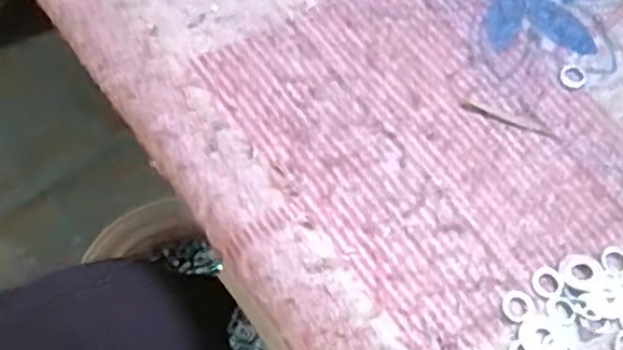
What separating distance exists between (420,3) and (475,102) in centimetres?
7.1

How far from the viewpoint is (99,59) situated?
0.350 m

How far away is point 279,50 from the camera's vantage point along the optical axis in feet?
1.188

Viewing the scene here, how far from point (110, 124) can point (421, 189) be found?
0.657m

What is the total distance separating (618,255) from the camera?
1.015 ft

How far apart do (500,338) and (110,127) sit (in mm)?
709

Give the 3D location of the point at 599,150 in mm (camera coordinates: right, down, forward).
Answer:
(151, -12, 338)

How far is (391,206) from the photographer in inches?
12.37

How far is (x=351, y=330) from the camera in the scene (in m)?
0.275

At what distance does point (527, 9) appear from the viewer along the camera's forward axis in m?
0.379

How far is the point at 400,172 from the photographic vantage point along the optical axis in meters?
0.324

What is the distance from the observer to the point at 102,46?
0.353 metres

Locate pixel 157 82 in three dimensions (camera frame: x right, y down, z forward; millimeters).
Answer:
(-75, -44, 339)

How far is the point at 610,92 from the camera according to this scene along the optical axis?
1.162ft

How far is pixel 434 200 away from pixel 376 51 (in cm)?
9.6

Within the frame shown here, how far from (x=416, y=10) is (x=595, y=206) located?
147mm

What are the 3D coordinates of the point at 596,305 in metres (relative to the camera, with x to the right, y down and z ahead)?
(0.136, 0.062, 0.295)

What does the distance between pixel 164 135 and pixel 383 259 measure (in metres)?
0.122
